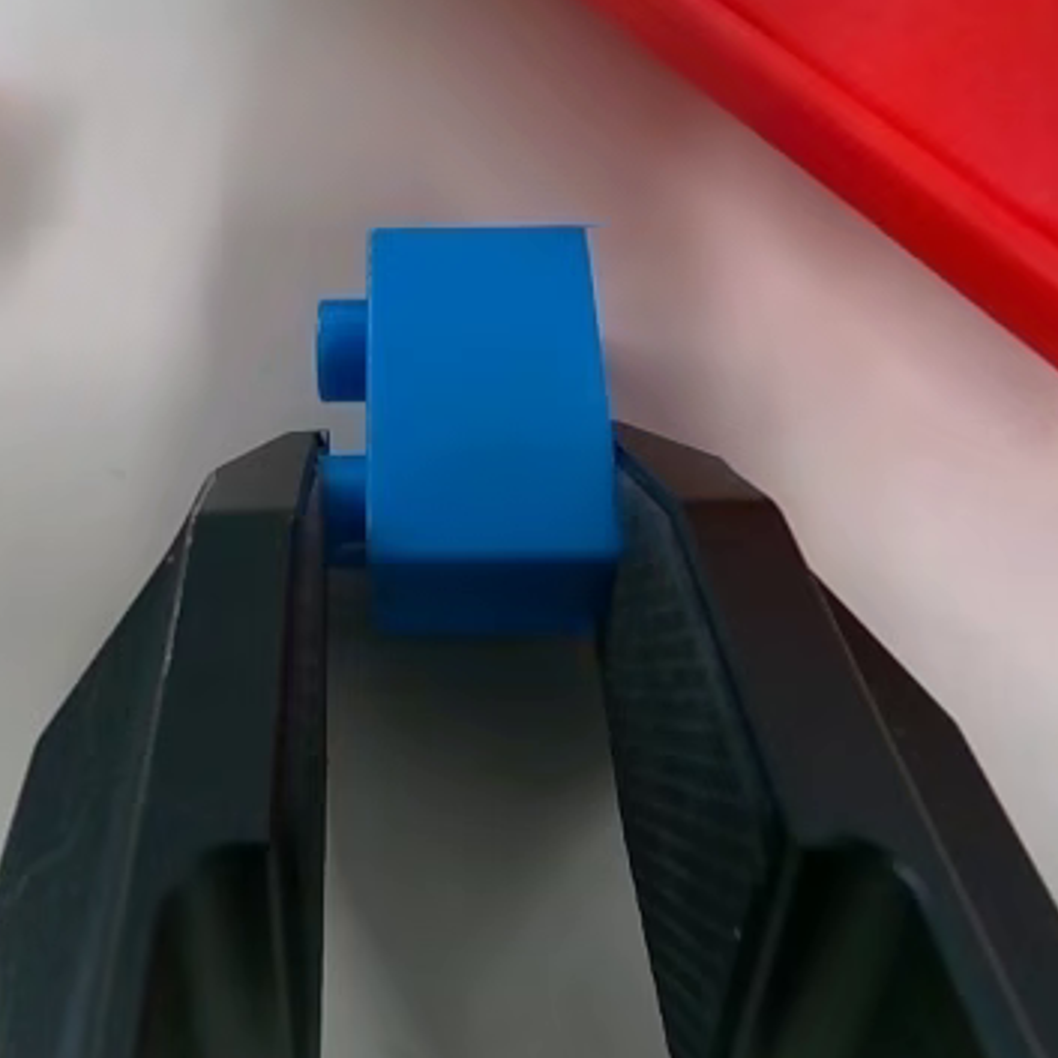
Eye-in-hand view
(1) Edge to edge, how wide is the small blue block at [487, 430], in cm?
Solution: 1.7
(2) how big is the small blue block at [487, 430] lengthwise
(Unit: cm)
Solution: 3.1
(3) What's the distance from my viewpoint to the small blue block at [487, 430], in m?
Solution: 0.086
